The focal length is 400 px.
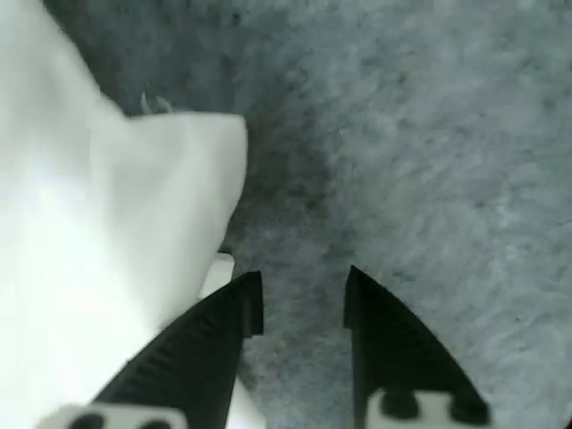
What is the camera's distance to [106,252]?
5.19 inches

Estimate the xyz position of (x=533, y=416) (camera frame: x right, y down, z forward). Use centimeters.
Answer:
(10.9, 8.8, 17.5)

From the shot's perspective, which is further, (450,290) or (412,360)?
(450,290)

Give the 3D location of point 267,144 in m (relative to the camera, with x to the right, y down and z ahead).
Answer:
(-0.005, -0.022, 0.123)

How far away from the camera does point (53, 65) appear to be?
0.111 m

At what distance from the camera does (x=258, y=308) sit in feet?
0.407

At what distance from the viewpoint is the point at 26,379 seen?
161 mm

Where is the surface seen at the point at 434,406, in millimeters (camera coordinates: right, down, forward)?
(27, 35, 73)

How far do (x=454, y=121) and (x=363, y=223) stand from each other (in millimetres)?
42

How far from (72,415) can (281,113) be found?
3.52 inches

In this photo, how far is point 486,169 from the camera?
12.9cm

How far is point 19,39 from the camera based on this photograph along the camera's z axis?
0.108 meters

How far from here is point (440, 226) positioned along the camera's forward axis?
0.449 ft

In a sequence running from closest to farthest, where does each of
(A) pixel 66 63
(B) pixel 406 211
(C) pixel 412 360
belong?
(C) pixel 412 360
(A) pixel 66 63
(B) pixel 406 211

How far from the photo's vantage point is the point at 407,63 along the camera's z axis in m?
0.114

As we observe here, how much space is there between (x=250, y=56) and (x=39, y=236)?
0.089m

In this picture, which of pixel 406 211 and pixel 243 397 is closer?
pixel 406 211

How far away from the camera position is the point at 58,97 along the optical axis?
0.114 meters

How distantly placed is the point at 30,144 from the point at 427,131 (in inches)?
4.65

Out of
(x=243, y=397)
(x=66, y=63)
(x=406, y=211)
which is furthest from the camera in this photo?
(x=243, y=397)

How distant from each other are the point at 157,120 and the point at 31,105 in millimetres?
35

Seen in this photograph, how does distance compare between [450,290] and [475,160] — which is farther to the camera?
[450,290]

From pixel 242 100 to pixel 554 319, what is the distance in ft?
0.470
